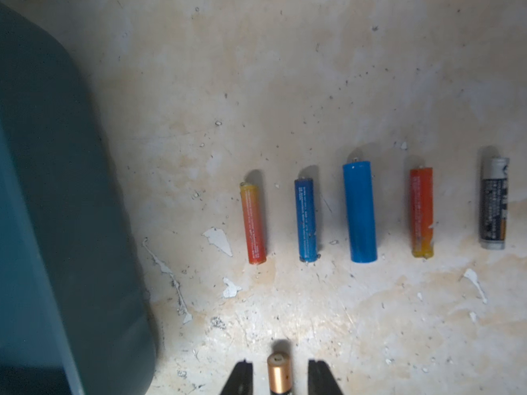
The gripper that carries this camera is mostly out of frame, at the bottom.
Along the gripper's pointing direction, the box @ (1, 239) lies ahead of the fingertips by 9.2 centimeters.
With respect to the gripper tips, the lateral displacement of the box @ (1, 239) is 17.9 centimeters to the left.
